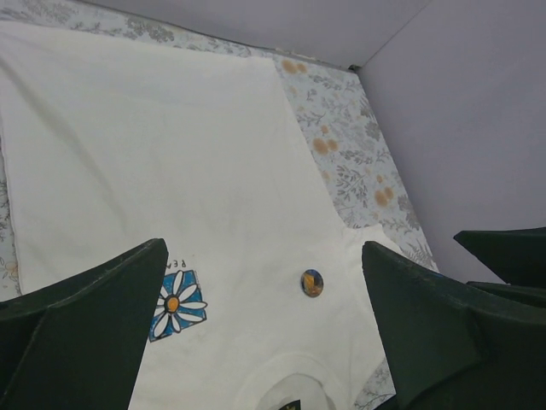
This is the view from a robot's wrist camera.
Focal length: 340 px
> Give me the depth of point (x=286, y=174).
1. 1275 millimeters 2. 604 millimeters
2
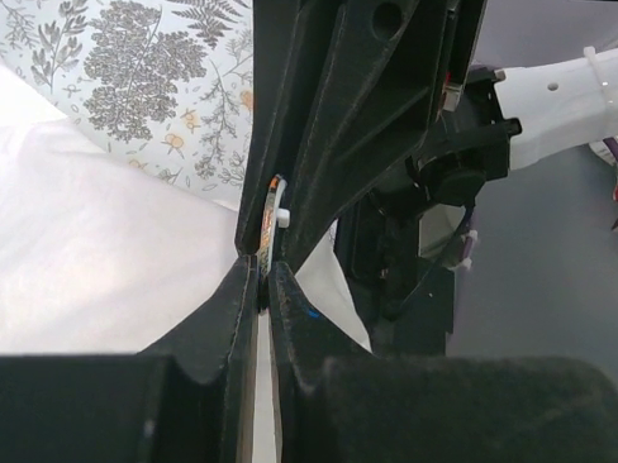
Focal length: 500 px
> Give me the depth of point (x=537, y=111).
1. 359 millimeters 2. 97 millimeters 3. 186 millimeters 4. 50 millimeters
1
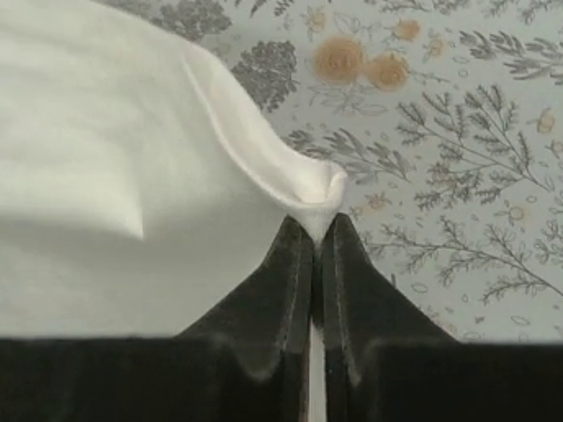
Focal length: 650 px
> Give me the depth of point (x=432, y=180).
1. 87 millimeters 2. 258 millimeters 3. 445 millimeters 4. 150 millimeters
3
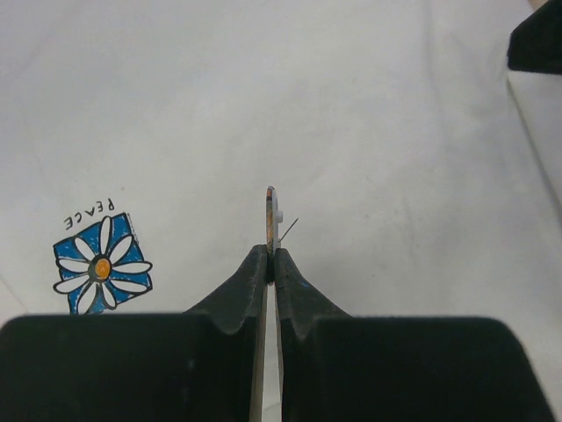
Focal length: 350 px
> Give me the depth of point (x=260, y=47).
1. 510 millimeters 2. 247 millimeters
2
